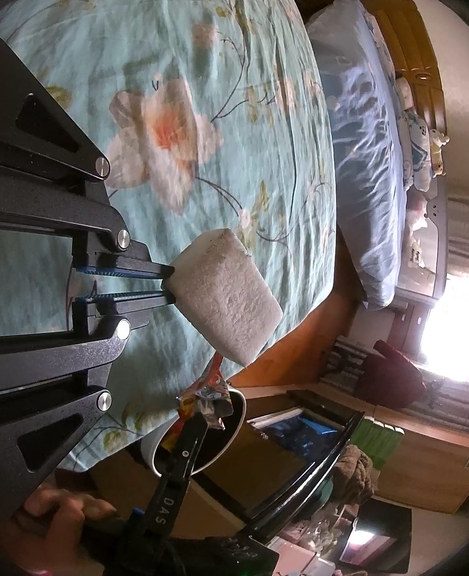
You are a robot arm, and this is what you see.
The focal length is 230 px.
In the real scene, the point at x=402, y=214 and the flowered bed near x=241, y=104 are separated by 185.3 cm, point to point.
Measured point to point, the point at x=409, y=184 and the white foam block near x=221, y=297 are 199.2 cm apart.
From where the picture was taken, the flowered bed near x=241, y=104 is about 18.3 cm away.
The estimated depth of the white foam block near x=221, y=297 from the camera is 12.7 cm.
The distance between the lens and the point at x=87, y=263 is 6.6 cm.
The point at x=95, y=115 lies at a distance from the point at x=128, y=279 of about 11.8 cm.
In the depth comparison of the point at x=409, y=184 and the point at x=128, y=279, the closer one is the point at x=128, y=279.
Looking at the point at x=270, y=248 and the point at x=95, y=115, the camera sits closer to the point at x=95, y=115.
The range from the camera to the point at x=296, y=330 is 152.4 cm.
